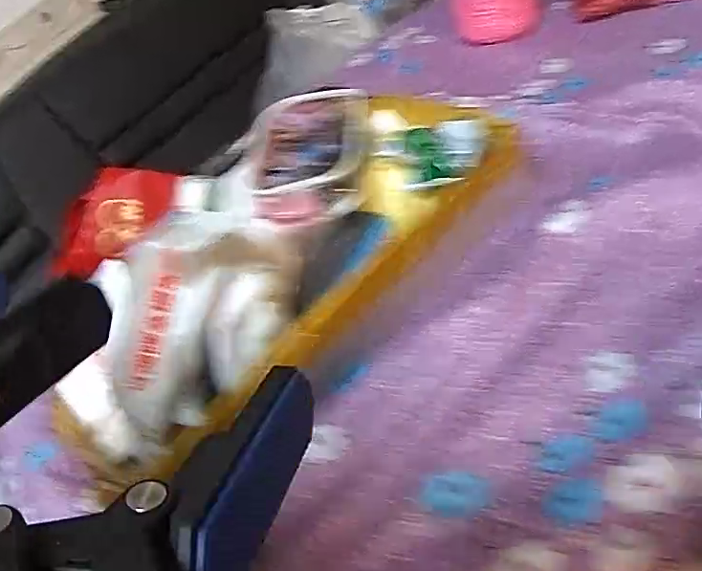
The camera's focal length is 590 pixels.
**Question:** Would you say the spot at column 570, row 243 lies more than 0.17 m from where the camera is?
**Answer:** Yes.

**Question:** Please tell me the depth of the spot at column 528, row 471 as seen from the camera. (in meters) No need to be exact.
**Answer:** 0.21

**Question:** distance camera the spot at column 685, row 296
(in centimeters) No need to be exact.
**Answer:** 23

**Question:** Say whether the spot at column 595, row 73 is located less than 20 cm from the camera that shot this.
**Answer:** No.

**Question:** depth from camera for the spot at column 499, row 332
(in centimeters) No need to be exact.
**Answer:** 26

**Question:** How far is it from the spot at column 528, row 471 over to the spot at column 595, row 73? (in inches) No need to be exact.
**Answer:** 12

